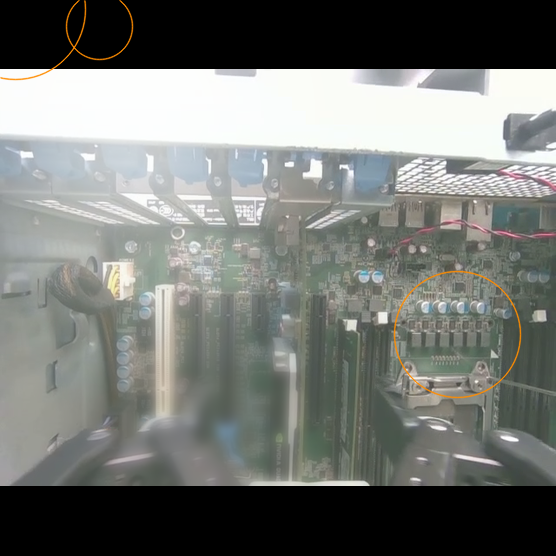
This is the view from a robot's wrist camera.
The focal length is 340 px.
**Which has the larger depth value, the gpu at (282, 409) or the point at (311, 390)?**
The point at (311, 390)

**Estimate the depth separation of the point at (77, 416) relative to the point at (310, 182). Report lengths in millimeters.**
68 millimetres

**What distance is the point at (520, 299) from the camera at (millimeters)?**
248 millimetres

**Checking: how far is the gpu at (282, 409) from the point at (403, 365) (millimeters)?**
113 millimetres

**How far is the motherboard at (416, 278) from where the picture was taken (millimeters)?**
242 millimetres

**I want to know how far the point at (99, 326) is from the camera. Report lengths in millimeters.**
220 millimetres

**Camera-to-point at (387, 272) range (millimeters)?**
240 millimetres

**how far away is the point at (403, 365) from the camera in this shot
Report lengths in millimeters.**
243 millimetres

